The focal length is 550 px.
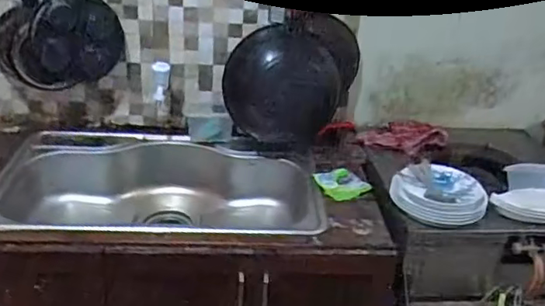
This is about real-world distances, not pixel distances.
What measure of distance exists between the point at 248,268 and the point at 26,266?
51.2 centimetres

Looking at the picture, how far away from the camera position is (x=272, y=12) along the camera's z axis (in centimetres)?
158.9

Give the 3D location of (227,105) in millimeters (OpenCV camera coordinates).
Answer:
(-135, -142, 1636)

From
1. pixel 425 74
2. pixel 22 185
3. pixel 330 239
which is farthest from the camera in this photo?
pixel 425 74

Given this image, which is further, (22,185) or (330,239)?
(22,185)

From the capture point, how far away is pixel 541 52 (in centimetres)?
170.8

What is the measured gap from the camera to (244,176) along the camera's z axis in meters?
1.67

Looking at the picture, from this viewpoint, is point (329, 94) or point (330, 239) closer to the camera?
point (330, 239)

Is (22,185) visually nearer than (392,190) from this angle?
No

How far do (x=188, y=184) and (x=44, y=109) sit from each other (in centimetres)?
48.1

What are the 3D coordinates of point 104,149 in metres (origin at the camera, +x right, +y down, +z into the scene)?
(-0.501, -0.010, 1.642)

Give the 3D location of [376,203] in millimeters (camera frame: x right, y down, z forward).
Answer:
(268, 130, 1411)

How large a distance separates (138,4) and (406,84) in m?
0.84

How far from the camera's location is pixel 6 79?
1.61 meters

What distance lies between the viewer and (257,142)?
164.2 centimetres

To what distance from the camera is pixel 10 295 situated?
1265 millimetres

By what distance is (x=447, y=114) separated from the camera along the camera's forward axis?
5.734ft

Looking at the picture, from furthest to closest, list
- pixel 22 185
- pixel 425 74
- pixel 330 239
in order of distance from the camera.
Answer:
pixel 425 74 > pixel 22 185 > pixel 330 239

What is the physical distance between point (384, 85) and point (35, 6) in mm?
1040

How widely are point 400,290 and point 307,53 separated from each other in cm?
70.1

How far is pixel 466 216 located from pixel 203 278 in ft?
2.10

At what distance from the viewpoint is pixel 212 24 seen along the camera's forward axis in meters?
1.62

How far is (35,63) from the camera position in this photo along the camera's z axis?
5.148ft
